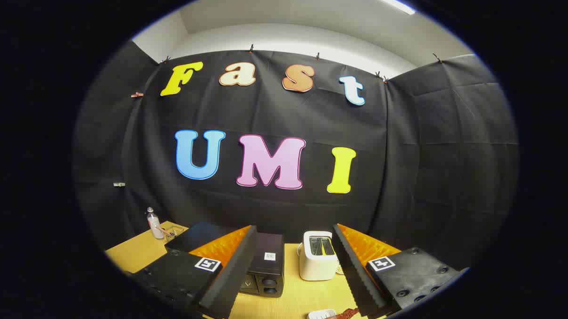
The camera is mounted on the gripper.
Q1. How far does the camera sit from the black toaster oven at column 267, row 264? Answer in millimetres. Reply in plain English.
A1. The camera is separated from the black toaster oven at column 267, row 264 by 292 mm.

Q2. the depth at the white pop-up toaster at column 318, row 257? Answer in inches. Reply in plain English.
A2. In camera coordinates, the white pop-up toaster at column 318, row 257 has a depth of 14.2 in.

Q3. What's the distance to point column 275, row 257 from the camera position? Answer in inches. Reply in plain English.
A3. From the viewpoint of this photo, point column 275, row 257 is 12.7 in away.

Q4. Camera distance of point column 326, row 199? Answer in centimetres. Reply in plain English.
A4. The distance between the lens and point column 326, row 199 is 82.2 cm.

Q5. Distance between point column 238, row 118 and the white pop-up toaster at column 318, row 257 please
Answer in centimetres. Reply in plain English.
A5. Point column 238, row 118 and the white pop-up toaster at column 318, row 257 sit about 82.7 cm from each other.

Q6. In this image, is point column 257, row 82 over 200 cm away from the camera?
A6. nope

